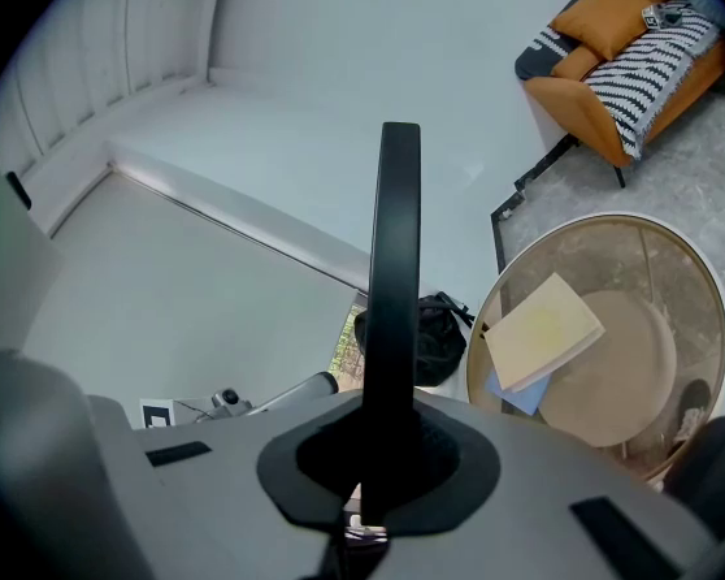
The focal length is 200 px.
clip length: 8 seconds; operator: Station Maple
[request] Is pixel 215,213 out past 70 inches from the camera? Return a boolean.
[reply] False
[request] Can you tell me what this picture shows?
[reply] It shows a room seen past a grey and black device, with a round see-through table holding a pale yellow book, a black bag on the floor, and an orange sofa with a black and white patterned blanket.
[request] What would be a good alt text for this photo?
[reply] A wide-angle view of a room with a pale yellow book on a round glass table and an orange sofa near a white wall.
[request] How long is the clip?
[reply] The clip is 8 seconds long.
